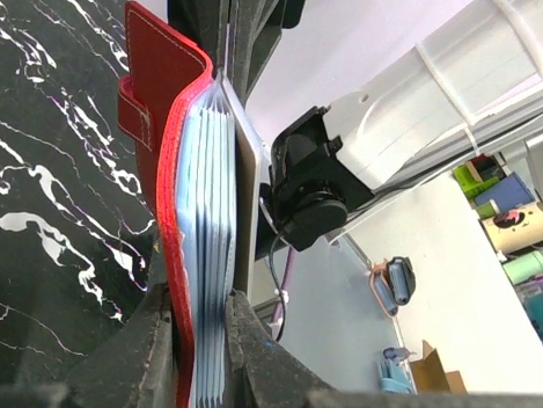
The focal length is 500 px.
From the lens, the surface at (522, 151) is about 745 mm away.
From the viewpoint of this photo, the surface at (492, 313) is 2464 mm away.
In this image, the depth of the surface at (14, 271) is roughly 251 mm.
